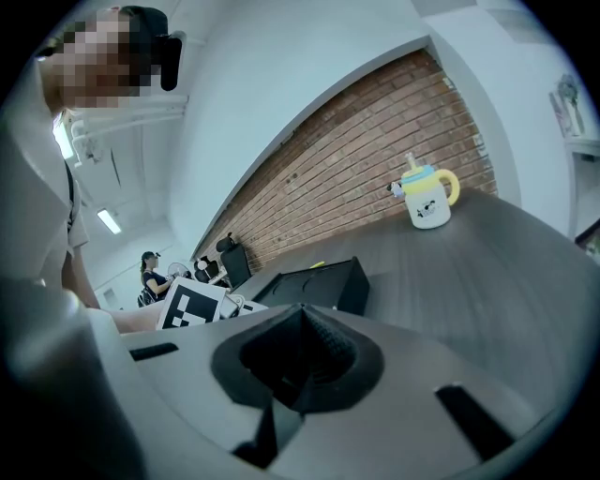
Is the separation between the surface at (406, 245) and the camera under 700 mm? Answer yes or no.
yes
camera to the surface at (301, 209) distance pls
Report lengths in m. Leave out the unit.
0.988
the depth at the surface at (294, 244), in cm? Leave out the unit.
116.2
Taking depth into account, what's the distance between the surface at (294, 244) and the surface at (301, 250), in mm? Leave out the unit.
323
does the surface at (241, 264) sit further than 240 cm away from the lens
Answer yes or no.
no
